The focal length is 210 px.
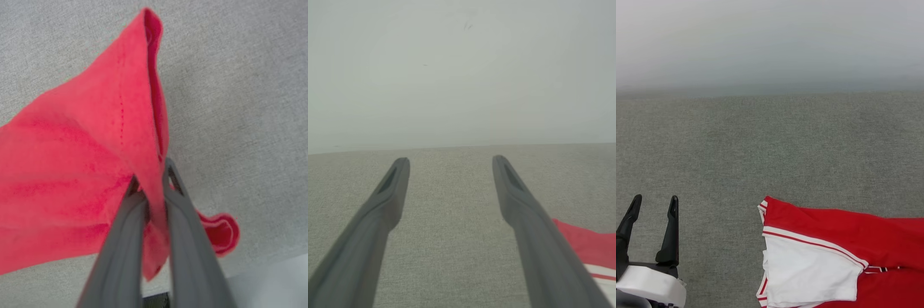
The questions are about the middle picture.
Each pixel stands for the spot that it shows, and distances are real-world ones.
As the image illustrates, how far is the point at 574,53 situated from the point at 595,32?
0.07 m

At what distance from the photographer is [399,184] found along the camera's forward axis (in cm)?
8.6

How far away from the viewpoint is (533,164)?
42.3 centimetres

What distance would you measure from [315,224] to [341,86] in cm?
40.2

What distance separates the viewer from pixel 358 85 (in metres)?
0.55

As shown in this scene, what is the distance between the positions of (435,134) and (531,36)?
1.238 feet

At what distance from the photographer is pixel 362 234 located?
0.212ft

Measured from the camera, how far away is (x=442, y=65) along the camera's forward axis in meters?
0.55

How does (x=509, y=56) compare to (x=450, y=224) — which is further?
(x=509, y=56)

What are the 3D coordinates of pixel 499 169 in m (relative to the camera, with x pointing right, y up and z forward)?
(0.017, -0.007, 0.094)

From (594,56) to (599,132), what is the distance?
10.47 inches

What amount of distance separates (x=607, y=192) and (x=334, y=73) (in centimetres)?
66.0

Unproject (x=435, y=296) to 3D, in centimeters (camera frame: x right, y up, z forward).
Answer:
(-2.7, -14.3, 21.2)

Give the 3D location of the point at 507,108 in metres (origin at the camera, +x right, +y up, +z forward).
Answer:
(0.136, 0.138, 0.628)

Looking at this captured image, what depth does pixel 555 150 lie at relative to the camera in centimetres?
48.8

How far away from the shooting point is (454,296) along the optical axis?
8.36 inches

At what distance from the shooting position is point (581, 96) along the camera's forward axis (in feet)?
2.11

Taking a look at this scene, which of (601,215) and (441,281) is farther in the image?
(601,215)

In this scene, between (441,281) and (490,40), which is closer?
(441,281)

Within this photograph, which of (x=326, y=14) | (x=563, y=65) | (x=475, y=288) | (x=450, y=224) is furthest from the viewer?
(x=563, y=65)

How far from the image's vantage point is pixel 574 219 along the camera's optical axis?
297mm

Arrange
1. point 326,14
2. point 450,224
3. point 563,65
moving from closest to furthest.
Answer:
point 450,224 → point 326,14 → point 563,65

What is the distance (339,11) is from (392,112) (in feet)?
0.86
